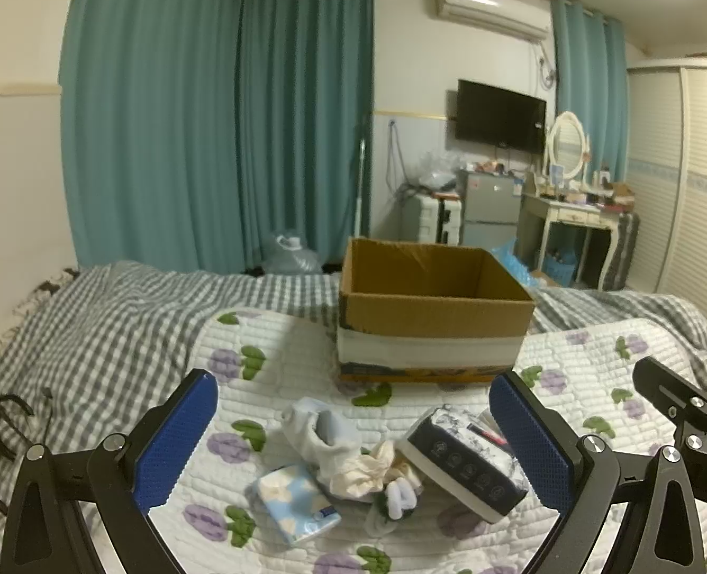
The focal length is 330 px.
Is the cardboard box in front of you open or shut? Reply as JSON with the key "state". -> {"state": "open"}
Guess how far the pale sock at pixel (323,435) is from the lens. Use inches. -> 10.4
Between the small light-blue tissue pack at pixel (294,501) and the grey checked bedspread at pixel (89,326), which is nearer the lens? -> small light-blue tissue pack
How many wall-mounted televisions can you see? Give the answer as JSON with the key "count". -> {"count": 1}
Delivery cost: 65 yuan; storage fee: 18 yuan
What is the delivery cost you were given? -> The delivery cost is 65 yuan.
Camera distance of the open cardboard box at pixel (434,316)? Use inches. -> 12.5
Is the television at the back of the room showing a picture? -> No, the television screen is dark.
